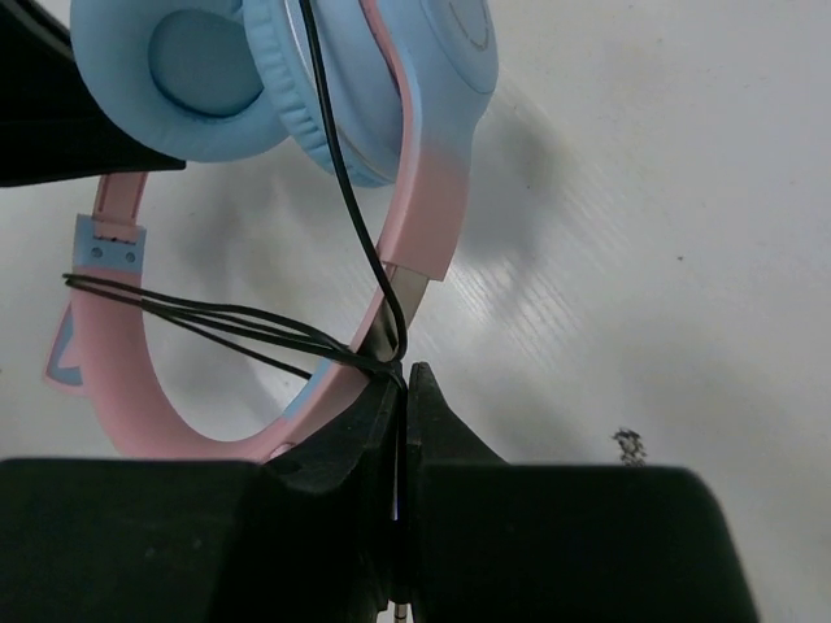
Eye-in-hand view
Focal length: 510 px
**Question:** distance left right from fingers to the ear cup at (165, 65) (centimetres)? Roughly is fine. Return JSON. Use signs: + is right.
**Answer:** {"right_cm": -8}

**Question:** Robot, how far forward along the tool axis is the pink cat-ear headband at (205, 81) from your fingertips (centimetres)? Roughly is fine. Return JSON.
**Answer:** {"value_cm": 9}

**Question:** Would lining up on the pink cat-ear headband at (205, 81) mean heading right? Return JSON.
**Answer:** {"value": false}

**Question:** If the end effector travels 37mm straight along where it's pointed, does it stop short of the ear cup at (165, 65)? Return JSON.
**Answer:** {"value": true}

